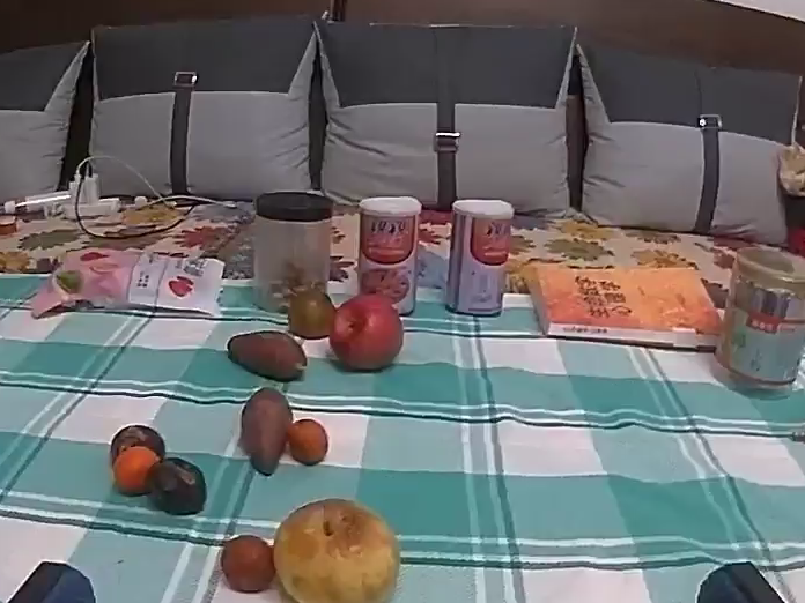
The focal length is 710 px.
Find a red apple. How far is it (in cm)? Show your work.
Position in the image: (364, 336)
Edges: (366, 295), (366, 370)
Span in pixels = 370 − 295 = 75 px
Real span ≈ 6.7 cm
Distance from the camera = focal length × real span / span in pixels = 710 × 6.7 / 75 = 63.4 cm
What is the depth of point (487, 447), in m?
0.533
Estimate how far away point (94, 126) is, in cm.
152.2
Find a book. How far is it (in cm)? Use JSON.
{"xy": [634, 305], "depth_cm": 75.4}
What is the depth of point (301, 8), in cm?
154.5
